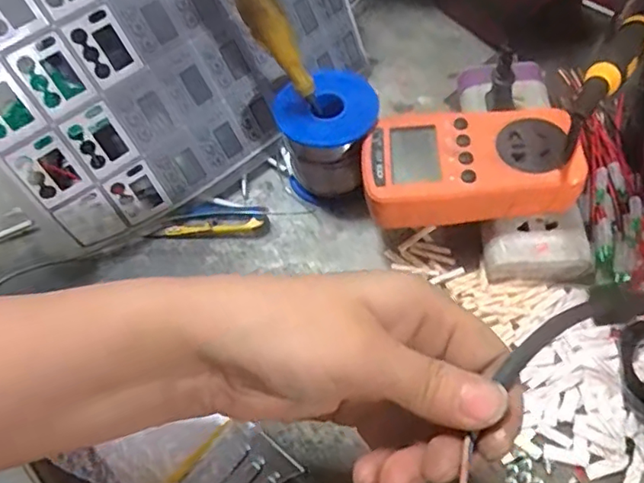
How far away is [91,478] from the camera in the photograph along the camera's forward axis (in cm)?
29.8

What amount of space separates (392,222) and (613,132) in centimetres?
18.2

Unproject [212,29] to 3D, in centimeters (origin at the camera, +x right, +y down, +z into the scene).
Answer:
(-7.0, -13.6, 36.6)

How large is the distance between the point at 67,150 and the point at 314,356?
0.226 m

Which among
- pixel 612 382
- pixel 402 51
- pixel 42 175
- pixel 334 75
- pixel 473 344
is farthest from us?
pixel 402 51

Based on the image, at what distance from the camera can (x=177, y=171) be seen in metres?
0.375

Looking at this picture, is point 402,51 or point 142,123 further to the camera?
point 402,51

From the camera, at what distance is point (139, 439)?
0.290 metres

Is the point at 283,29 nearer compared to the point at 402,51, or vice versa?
the point at 283,29

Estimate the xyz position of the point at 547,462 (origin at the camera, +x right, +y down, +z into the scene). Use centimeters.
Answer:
(11.8, 11.6, 28.6)

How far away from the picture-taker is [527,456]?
0.288 meters

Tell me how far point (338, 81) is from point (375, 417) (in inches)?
9.01

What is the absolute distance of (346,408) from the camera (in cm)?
22.8

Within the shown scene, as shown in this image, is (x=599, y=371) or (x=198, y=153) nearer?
(x=599, y=371)

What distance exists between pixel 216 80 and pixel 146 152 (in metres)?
0.066

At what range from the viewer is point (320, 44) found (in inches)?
16.32

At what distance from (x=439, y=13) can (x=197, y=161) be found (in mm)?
262

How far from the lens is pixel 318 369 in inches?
7.14

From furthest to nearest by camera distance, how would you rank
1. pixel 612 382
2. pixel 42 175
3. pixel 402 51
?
1. pixel 402 51
2. pixel 42 175
3. pixel 612 382

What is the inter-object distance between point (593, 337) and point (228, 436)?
0.209 m

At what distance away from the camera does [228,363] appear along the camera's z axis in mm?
193

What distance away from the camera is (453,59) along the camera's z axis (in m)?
0.463

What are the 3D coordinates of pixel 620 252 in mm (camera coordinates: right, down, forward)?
(184, 7, 334)
